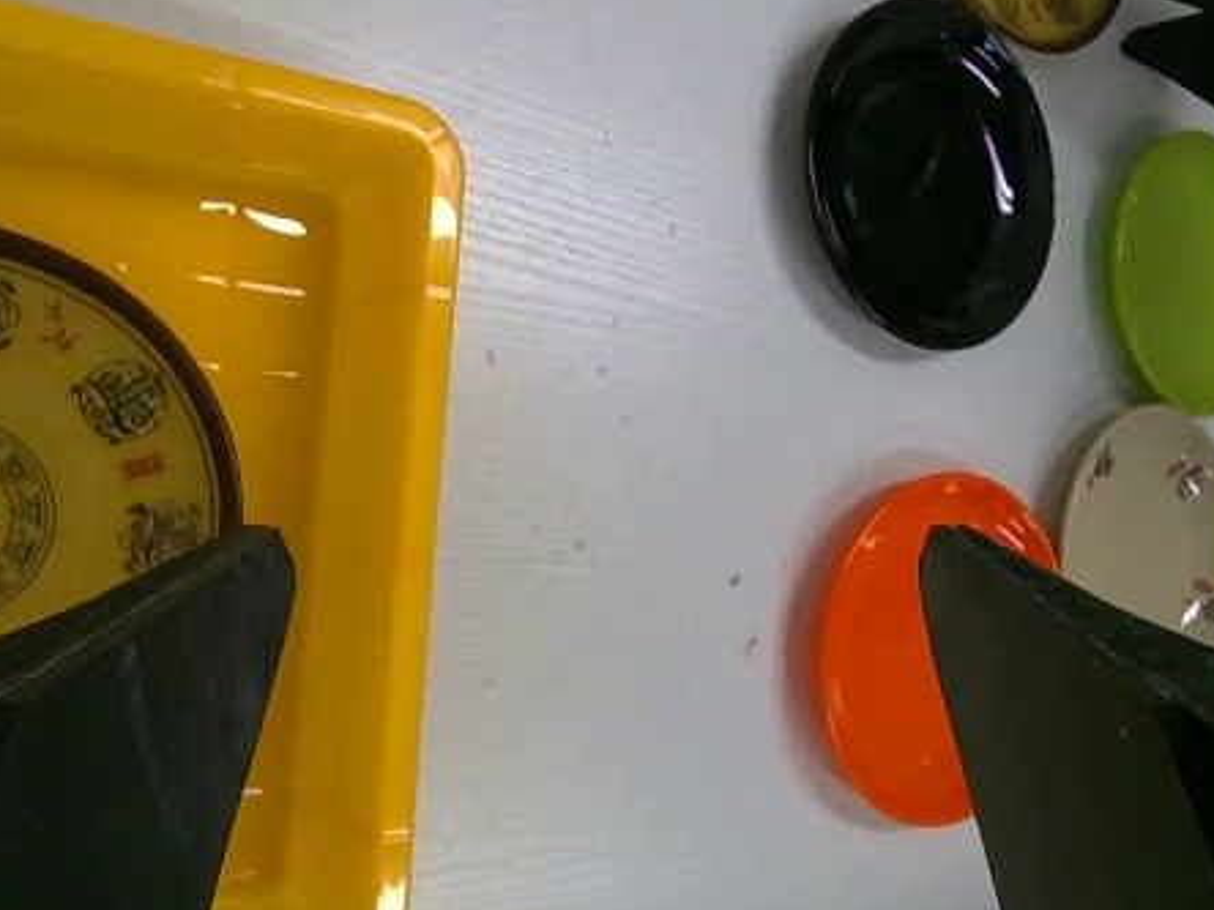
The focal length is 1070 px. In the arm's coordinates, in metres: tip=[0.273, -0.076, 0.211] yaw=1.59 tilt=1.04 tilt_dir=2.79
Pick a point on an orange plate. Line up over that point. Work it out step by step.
Orange plate: at (887, 709)
Where the gripper would land: (271, 513)
Gap right in the image ≈ 0.251 m
Gap up in the image ≈ -0.088 m
Image right, in the arm's axes = (cos(yaw), sin(yaw)) = (cos(1.59), sin(1.59)) = (-0.019, 1.000)
Image up, in the arm's axes = (-sin(yaw), cos(yaw)) = (-1.000, -0.019)
Move = gap right × image right + gap up × image up = 0.251 × (-0.019, 1.000) + (-0.088) × (-1.000, -0.019) = (0.083, 0.253) m
Target = tip + move = (0.273, -0.076) + (0.083, 0.253) = (0.356, 0.177) m
Distance to move = √(0.083² + 0.253²) = 0.266 m
Lined up already (within 0.02 m)? 0.266 ≥ 0.02, so no
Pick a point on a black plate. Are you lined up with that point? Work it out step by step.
Black plate: at (928, 157)
Where the gripper would land: (271, 513)
Gap right in the image ≈ 0.274 m
Gap up in the image ≈ 0.149 m
Image right, in the arm's axes = (cos(yaw), sin(yaw)) = (cos(1.59), sin(1.59)) = (-0.019, 1.000)
Image up, in the arm's axes = (-sin(yaw), cos(yaw)) = (-1.000, -0.019)
Move = gap right × image right + gap up × image up = 0.274 × (-0.019, 1.000) + 0.149 × (-1.000, -0.019) = (-0.154, 0.271) m
Target = tip + move = (0.273, -0.076) + (-0.154, 0.271) = (0.119, 0.195) m
Distance to move = √((-0.154)² + 0.271²) = 0.312 m
Lined up (within 0.02 m)? 0.312 ≥ 0.02, so no
